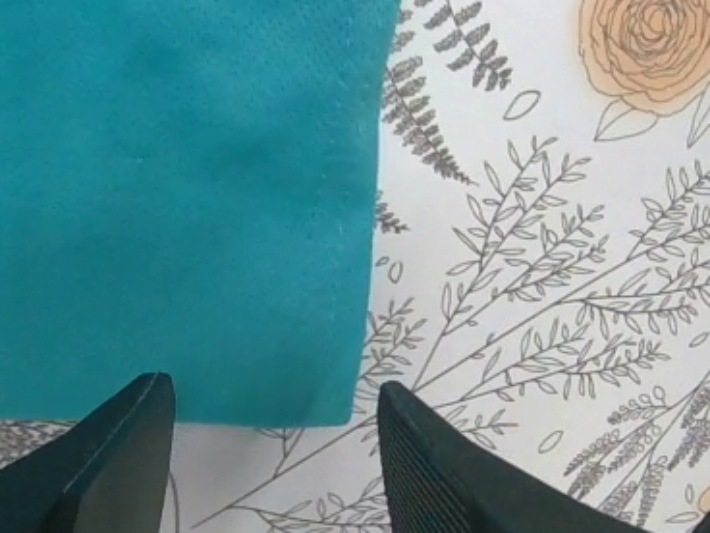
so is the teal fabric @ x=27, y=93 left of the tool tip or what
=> yes
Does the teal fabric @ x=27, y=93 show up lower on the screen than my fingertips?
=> no
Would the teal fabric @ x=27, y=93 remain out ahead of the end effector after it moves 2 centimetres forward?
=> yes
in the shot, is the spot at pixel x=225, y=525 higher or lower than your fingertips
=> lower
